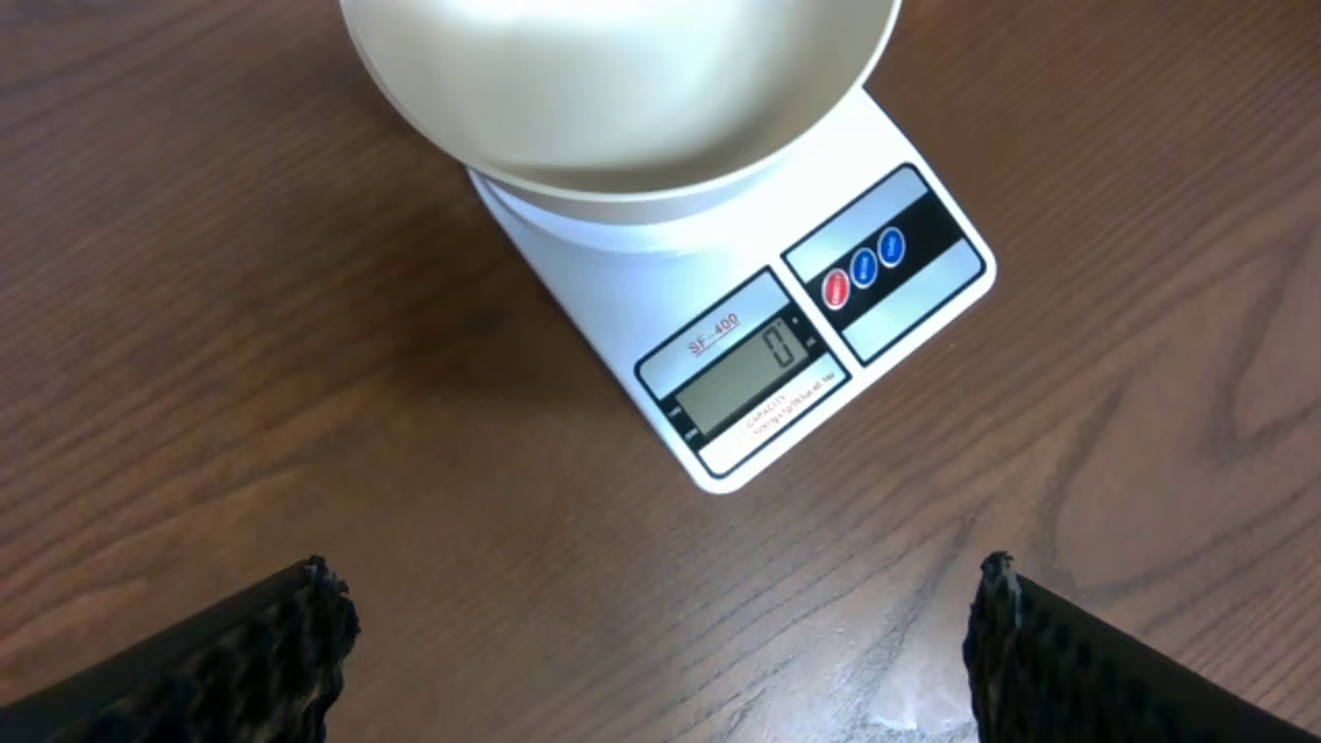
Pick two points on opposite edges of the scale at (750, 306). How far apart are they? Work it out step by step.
Actual size ≈ 15.1 cm
Edges: (591, 342), (889, 117)
Apparent size = √((889 - 591)² + (342 - 117)²) = 373 px
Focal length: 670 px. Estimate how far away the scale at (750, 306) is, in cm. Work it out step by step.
Distance from the camera = focal length × actual size / apparent size = 670 × 15.1 / 373 = 27.1 cm
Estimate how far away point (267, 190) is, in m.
0.29
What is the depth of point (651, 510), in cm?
26.7
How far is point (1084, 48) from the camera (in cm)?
30.2
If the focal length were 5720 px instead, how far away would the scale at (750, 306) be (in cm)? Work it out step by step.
Distance from the camera = focal length × actual size / apparent size = 5720 × 15.1 / 373 = 231.6 cm
